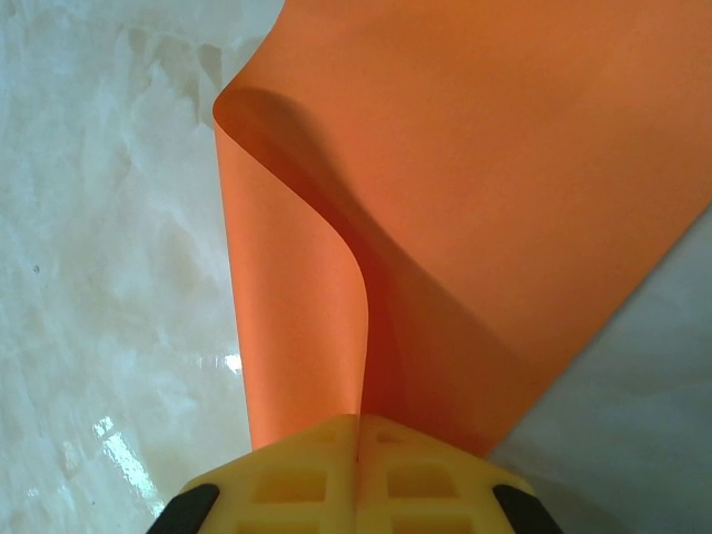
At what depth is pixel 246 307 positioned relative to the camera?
10.8 cm

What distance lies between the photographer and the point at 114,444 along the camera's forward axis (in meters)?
0.148

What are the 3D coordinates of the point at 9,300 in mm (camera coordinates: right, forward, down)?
(-150, 187, 13)

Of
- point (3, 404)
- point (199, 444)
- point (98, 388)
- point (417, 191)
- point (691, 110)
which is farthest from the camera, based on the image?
point (3, 404)

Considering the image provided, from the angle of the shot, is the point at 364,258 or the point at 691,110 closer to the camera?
the point at 691,110

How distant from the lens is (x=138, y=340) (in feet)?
0.454

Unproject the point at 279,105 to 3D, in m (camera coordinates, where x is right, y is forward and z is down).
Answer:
(-0.018, 0.100, -0.038)

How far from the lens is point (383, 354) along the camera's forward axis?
3.51 inches

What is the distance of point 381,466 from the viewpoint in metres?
0.069

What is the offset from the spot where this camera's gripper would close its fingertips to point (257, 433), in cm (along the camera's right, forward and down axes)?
(-2.5, 1.5, 0.5)

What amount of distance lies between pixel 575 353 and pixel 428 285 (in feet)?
0.091

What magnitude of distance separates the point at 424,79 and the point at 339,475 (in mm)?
71

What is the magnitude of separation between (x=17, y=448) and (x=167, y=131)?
161 millimetres

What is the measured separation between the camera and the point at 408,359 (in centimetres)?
8.6

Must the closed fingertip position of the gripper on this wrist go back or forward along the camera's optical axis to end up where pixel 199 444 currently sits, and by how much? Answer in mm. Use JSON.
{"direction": "forward", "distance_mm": 32}

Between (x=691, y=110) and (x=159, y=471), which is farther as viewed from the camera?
(x=159, y=471)

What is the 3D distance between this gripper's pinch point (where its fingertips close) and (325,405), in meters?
0.010

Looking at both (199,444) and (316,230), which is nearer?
(316,230)

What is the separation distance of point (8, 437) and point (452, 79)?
0.759 feet

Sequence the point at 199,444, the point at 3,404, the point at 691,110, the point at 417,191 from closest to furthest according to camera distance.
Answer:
the point at 691,110 < the point at 417,191 < the point at 199,444 < the point at 3,404

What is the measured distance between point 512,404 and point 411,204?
4.1cm

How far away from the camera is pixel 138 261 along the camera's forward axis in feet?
0.450

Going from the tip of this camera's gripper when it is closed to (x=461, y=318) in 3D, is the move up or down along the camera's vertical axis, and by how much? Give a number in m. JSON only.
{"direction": "up", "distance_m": 0.027}

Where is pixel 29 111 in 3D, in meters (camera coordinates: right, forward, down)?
(-0.130, 0.172, -0.064)

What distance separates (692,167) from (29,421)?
0.764 ft

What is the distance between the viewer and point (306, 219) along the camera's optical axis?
0.098 m

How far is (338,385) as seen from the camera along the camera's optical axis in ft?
0.313
